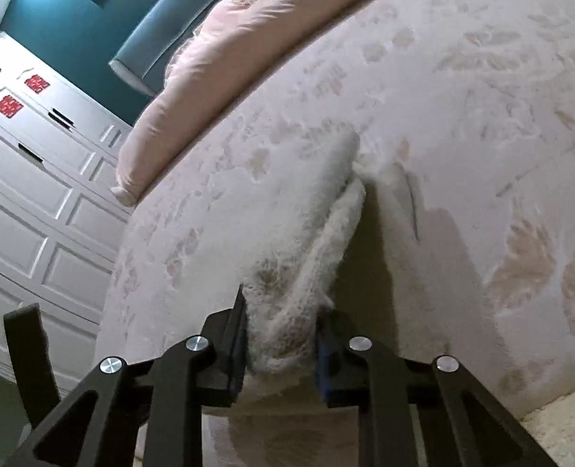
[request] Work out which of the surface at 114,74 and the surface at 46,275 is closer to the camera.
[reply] The surface at 46,275
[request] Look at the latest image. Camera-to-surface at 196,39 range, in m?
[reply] Approx. 1.285 m
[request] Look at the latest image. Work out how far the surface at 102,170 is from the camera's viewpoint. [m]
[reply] Approx. 1.686 m
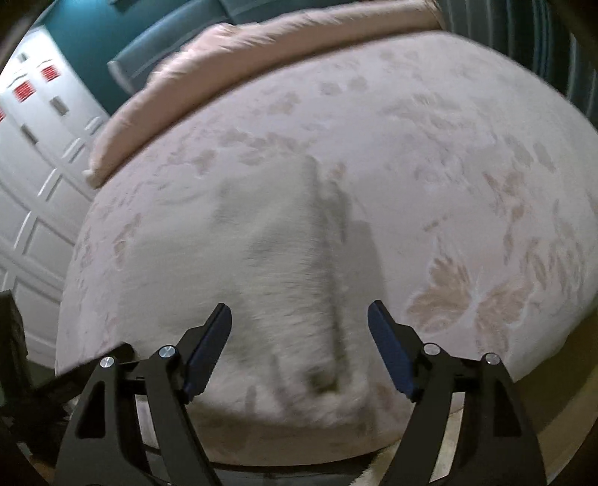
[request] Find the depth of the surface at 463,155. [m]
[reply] Approx. 0.213 m
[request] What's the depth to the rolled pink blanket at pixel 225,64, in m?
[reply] Approx. 0.553 m
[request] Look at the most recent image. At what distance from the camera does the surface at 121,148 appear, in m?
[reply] Approx. 0.658 m
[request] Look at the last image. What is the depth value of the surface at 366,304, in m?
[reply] Approx. 0.180 m
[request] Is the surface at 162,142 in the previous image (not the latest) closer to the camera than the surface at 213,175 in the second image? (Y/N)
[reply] N
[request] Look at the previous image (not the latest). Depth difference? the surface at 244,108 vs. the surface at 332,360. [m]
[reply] Approx. 0.630 m
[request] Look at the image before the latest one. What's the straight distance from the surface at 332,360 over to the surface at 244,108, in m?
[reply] Approx. 0.739 m
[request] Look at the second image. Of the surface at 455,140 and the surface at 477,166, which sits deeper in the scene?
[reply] The surface at 455,140
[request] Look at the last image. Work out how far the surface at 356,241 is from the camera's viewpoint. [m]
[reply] Approx. 0.211 m
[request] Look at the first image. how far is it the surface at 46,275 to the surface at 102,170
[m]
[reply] Approx. 0.887 m
